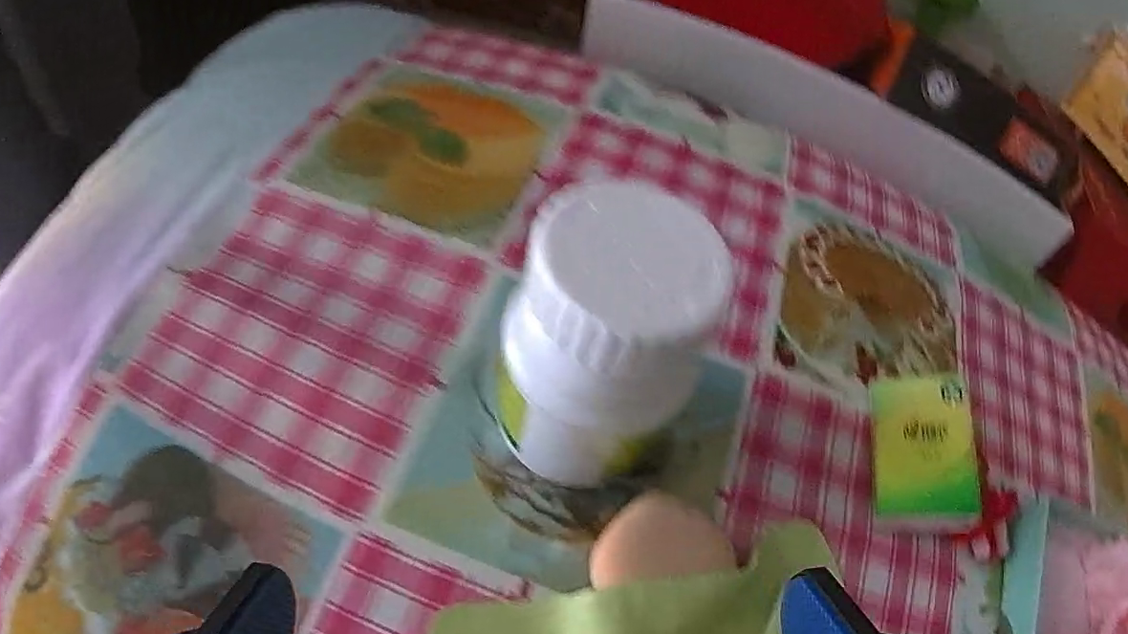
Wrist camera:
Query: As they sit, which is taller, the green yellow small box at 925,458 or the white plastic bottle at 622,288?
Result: the white plastic bottle
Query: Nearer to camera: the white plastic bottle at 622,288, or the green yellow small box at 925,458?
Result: the white plastic bottle
